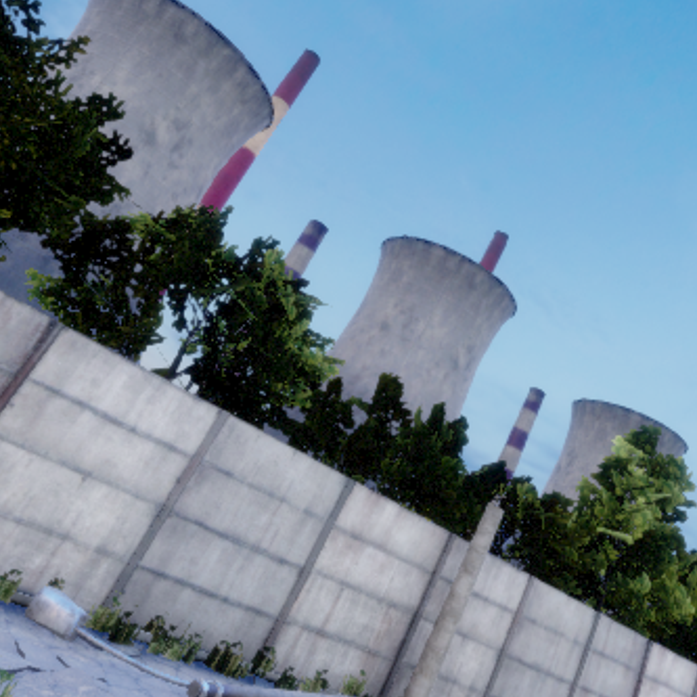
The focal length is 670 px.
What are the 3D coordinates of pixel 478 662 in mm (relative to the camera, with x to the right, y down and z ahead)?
(3147, 7247, 15802)

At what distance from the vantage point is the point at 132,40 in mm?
77459

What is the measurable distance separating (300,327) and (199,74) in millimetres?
70313

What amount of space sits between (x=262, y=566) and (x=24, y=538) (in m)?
3.92

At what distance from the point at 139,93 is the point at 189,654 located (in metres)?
75.5

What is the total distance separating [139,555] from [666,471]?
17984mm

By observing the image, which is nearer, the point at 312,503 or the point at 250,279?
the point at 312,503

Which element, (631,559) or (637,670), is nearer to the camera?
(637,670)

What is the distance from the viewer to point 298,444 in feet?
68.3

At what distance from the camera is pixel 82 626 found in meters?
10.7

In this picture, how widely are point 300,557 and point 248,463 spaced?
86.7 inches

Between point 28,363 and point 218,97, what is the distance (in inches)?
3016

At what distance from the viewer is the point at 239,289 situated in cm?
1586

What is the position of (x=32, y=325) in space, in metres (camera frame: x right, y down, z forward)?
(-4.69, -0.41, 11.49)

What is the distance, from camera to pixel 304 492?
13.7 meters

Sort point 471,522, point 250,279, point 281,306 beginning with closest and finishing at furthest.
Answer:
point 250,279
point 281,306
point 471,522

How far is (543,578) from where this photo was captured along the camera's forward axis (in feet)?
66.9

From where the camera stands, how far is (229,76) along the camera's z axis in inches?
3188

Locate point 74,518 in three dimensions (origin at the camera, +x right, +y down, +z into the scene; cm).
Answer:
(-413, 262, 1187)

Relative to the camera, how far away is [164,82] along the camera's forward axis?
7784cm

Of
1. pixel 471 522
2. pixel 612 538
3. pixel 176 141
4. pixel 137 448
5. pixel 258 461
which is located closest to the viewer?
pixel 137 448

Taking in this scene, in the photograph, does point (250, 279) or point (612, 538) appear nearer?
point (250, 279)

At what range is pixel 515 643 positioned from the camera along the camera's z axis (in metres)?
16.3
